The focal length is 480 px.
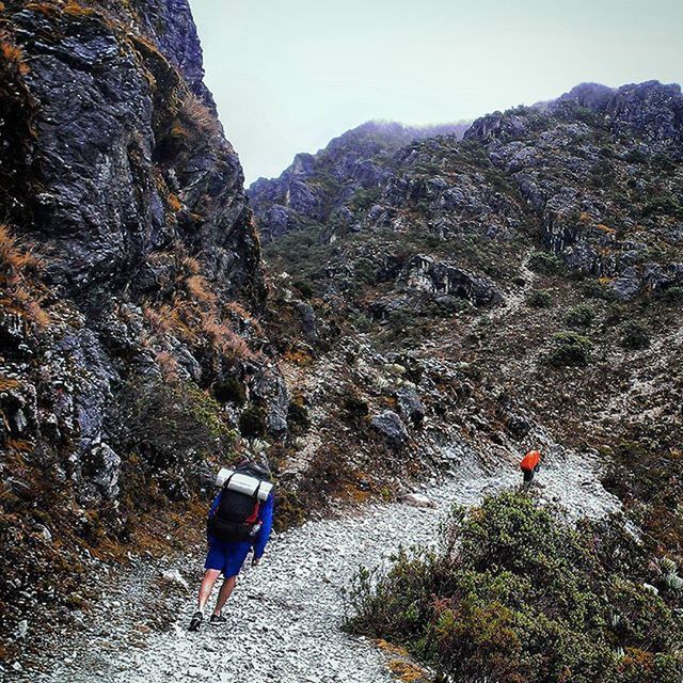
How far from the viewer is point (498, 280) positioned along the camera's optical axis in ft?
164

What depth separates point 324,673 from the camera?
5.37 metres

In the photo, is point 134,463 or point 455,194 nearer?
point 134,463

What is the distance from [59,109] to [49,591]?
931 centimetres

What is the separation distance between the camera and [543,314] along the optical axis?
44.1m

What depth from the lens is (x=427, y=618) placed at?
6.77m

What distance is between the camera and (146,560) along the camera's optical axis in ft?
22.5

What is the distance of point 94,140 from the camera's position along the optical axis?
1042 centimetres

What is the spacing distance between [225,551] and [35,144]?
28.0ft

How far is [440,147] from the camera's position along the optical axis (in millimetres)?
77875

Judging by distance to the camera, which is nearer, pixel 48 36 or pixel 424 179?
pixel 48 36

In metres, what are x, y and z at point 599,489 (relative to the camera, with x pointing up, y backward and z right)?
(-5.81, -18.92, 10.13)

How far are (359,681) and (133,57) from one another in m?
14.4

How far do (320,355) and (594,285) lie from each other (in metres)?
38.6

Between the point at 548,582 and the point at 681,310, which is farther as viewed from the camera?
the point at 681,310

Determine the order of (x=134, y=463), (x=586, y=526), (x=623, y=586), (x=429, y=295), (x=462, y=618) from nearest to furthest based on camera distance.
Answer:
1. (x=462, y=618)
2. (x=134, y=463)
3. (x=623, y=586)
4. (x=586, y=526)
5. (x=429, y=295)

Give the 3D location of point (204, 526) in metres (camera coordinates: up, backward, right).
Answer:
(-3.35, -8.72, -2.48)

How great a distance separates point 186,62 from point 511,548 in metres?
32.7

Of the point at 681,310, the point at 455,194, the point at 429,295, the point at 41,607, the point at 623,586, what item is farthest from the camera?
the point at 455,194

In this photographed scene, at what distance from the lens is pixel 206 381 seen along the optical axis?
1289 cm

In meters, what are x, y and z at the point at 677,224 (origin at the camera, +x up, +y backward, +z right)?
(13.16, -54.22, 37.81)

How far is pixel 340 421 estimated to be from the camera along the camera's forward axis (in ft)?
51.7

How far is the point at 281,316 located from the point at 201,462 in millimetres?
12861
